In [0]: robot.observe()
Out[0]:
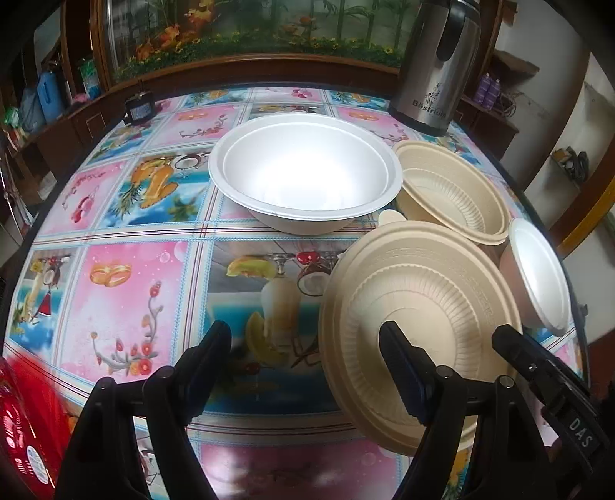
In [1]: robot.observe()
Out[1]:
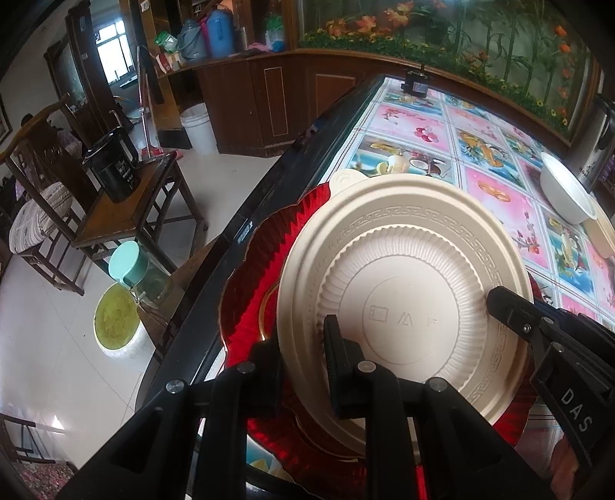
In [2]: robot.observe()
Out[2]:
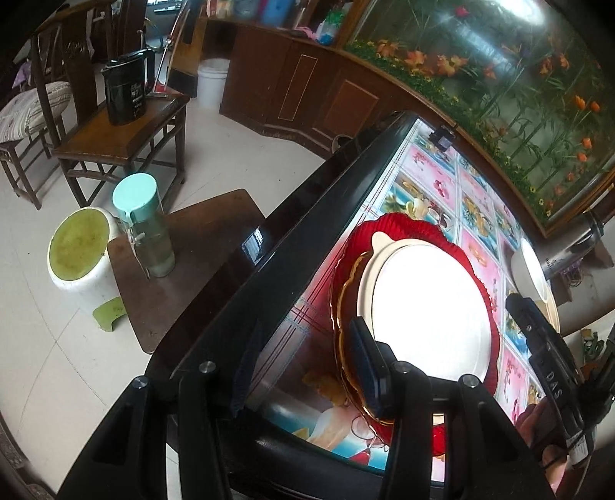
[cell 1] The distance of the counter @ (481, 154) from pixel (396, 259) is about 30.2 cm.
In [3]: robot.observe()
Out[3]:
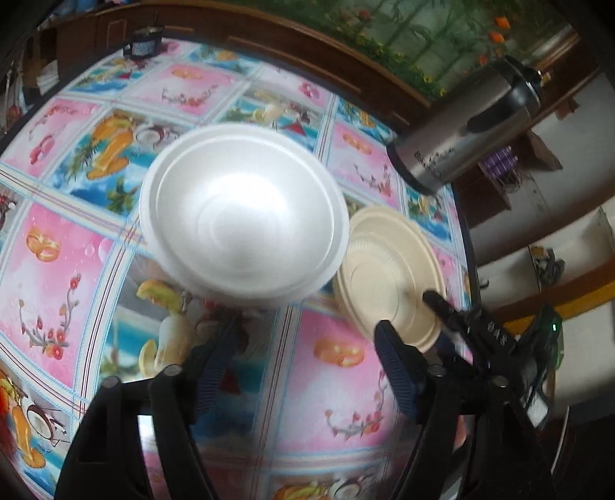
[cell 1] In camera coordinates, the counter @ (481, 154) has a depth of 26.7 cm.
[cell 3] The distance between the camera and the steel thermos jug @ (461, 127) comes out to 24.3 cm.
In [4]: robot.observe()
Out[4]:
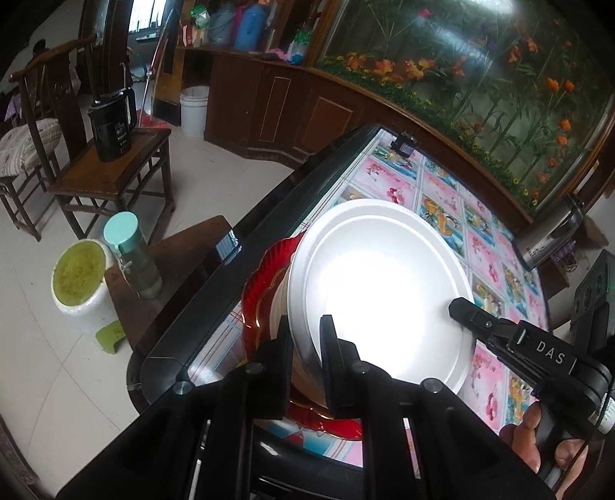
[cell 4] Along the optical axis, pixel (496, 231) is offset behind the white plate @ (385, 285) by 35.6 cm.
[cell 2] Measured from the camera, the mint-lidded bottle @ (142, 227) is 24.7 cm away.
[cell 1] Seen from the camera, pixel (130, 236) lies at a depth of 57.9 cm.
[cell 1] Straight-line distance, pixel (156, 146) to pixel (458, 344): 235.8 cm.
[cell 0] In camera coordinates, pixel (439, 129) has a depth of 33.0 cm.
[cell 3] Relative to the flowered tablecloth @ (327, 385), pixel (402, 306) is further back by 6.6 cm.
